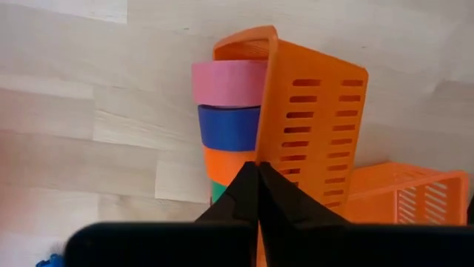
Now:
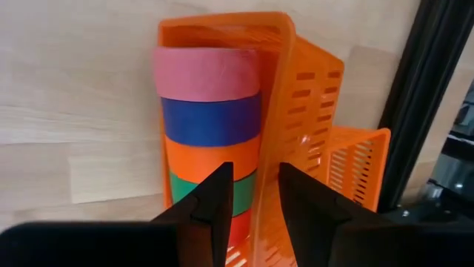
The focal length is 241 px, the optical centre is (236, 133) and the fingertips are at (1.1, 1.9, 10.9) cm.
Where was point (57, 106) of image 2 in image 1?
[153, 119]
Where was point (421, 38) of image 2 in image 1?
out of view
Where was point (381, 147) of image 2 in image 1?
[457, 192]
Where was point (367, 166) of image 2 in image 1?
[443, 210]
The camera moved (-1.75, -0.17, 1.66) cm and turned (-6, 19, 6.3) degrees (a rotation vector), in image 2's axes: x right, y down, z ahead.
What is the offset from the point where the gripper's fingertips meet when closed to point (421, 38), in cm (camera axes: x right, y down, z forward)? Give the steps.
Match in image 1: out of view, so can't triangulate
Depth ≈ 25.0 cm
Right of the camera ≈ 19.4 cm
Down from the camera ≈ -9.9 cm
Offset = (right, down, depth) − fingertips = (19.4, -9.9, 25.0) − (1.1, 1.9, 10.9) = (18.3, -11.8, 14.1) cm
If I closed now, would that point be between the fingertips? no
